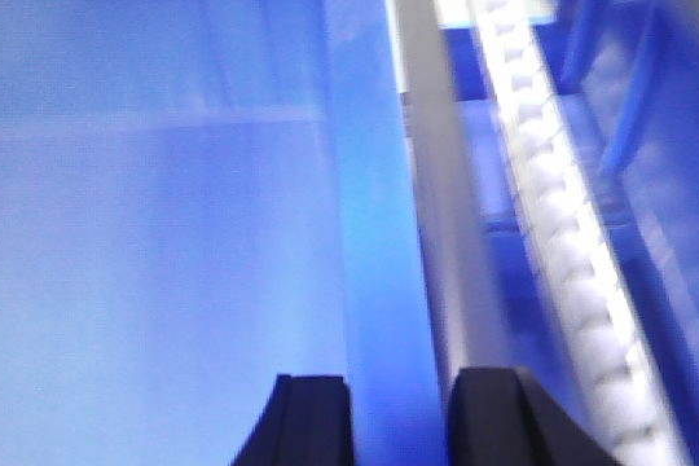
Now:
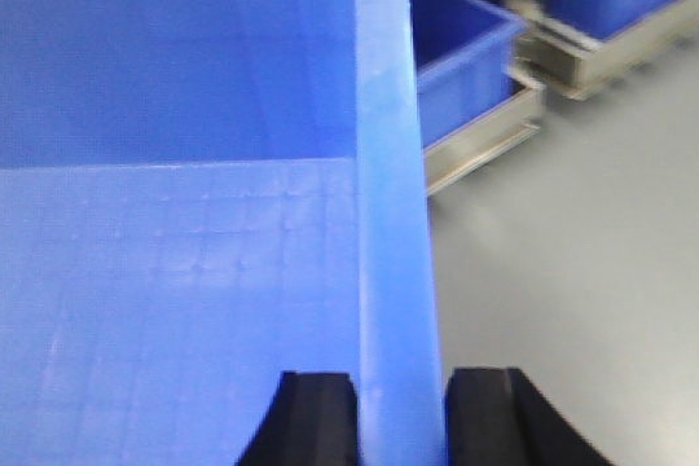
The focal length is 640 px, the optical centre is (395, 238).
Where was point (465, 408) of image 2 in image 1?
on the gripper
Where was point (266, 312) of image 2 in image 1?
[211, 343]
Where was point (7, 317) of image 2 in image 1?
out of view
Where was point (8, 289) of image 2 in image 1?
out of view
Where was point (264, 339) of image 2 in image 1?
[210, 376]
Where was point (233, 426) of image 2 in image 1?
out of view
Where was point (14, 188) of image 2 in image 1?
out of view
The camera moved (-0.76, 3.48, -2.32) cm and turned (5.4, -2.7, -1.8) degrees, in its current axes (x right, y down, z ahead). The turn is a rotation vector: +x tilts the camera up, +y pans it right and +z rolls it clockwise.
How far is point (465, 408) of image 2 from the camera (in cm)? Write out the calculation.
Same point in image 1: it moves with the camera, so can't triangulate
Depth ~ 10.4 cm
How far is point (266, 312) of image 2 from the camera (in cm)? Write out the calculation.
Same point in image 1: (211, 343)
Lens distortion: small
With the camera's turn undone = (211, 343) rotated by (-5.4, 2.7, 1.8) degrees = (236, 399)
Disparity in y = 399 - 312 = 87 px
Pixels from centre = 399 - 238 = 161 px
Depth = (focal length * move down - pixels from centre * move ahead) / disparity = (640 * 3.48 - 161 * (-2.32)) / 87 = (2227.2 - (-373.52)) / 87 = 2600.72 / 87 = 29.9 cm
